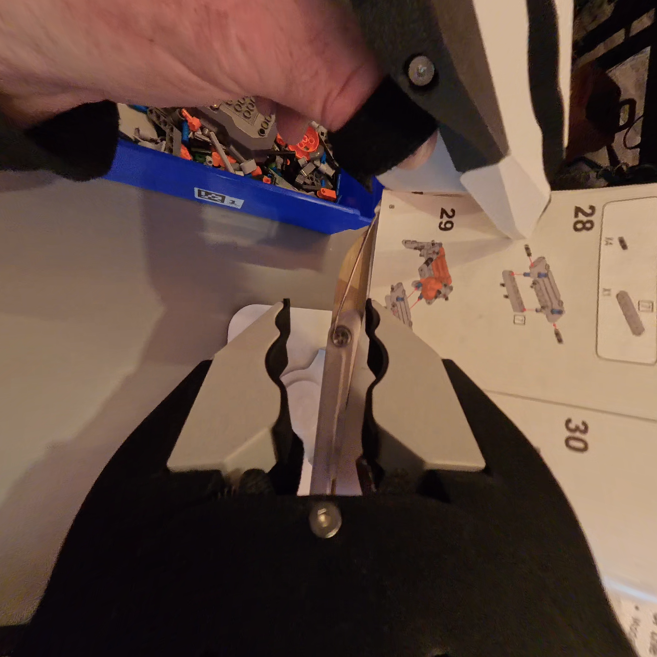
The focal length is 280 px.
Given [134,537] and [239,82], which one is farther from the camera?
[239,82]

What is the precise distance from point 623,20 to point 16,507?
2.77m

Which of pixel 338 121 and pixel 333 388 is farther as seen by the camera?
pixel 333 388

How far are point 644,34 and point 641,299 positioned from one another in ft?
7.60

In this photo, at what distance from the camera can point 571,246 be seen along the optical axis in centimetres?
12.4

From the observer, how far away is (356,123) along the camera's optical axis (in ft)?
0.28

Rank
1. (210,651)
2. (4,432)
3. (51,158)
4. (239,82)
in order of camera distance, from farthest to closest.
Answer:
(4,432), (51,158), (239,82), (210,651)

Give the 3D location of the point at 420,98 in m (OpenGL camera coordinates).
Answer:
(0.021, 0.054, -0.064)

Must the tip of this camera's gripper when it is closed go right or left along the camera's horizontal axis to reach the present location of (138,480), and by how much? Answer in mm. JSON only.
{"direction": "left", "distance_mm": 41}

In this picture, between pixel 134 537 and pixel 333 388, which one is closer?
pixel 134 537

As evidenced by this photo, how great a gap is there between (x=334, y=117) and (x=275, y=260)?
0.750 ft

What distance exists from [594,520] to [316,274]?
0.943ft

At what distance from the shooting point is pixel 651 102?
1.11 meters

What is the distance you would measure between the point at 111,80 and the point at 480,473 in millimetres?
150

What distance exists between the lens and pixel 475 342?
130 mm

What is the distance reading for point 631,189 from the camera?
0.390 ft

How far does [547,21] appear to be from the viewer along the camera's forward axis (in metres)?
0.09

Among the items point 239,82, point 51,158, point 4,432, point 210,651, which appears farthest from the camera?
point 4,432

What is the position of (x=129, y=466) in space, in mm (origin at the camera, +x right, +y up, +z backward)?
(-44, -31, -61)

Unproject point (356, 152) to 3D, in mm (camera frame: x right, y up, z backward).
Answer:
(9, 60, -93)

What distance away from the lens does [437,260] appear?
0.463ft

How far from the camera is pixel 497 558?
0.04 metres

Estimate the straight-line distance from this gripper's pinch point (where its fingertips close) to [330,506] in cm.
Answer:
11.2

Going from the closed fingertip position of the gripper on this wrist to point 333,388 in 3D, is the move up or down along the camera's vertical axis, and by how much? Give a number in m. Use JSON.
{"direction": "down", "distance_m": 0.046}

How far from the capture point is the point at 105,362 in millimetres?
244

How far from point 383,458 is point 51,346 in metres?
0.29

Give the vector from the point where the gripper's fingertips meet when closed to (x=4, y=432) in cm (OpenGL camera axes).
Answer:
(-25.6, -9.7, -6.5)
